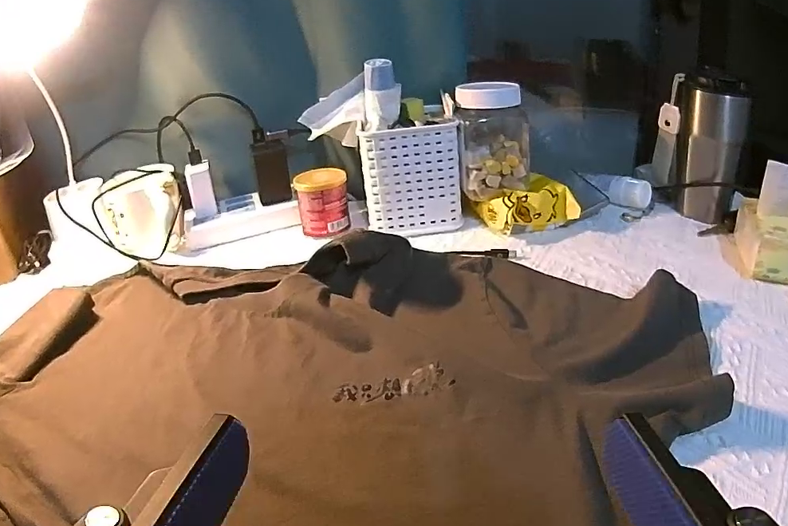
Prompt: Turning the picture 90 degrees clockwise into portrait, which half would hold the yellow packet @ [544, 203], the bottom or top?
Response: bottom

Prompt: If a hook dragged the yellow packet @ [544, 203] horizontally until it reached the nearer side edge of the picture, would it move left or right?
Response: right

